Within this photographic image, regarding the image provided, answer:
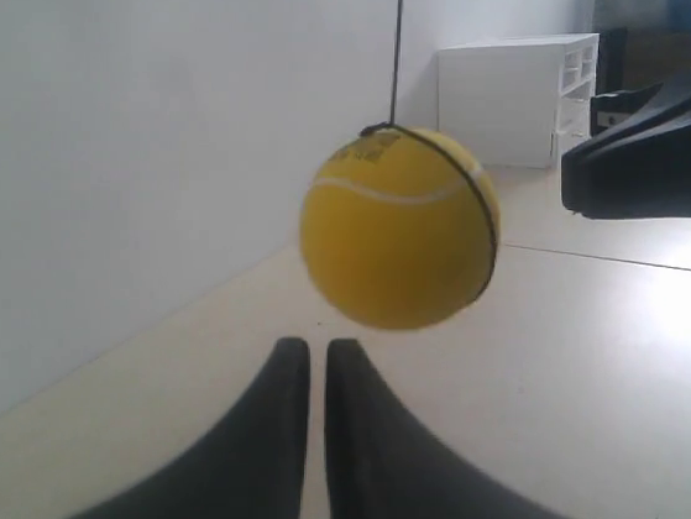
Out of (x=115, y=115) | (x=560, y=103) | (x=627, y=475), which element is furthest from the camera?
(x=560, y=103)

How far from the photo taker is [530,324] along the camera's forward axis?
0.617 metres

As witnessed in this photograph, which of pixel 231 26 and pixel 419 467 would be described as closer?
pixel 419 467

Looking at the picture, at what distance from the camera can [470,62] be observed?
1.171 meters

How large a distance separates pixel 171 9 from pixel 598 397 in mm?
530

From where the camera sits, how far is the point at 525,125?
1165 millimetres

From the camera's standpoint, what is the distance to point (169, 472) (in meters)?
0.068

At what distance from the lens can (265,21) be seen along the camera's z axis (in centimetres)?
72.6

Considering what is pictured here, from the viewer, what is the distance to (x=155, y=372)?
22.94 inches

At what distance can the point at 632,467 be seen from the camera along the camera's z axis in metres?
0.428

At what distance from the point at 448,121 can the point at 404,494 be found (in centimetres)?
122.1

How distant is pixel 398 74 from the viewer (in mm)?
1048

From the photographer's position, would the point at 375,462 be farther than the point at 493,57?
No

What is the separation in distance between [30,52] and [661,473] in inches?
22.18

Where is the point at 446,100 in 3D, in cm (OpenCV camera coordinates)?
(20.2, -31.7, 121.4)

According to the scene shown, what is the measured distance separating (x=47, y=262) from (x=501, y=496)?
0.547 metres

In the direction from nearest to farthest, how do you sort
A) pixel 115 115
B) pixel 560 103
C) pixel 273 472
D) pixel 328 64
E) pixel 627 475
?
1. pixel 273 472
2. pixel 627 475
3. pixel 115 115
4. pixel 328 64
5. pixel 560 103

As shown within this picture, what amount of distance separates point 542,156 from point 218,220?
71.1cm

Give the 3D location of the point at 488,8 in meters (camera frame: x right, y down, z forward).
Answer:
(0.315, -0.553, 1.344)

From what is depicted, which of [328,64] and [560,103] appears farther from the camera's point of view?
[560,103]

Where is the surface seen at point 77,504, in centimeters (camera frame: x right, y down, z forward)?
(-18.7, 17.1, 42.8)

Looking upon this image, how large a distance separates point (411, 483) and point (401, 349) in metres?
0.530

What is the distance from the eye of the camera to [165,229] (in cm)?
64.4
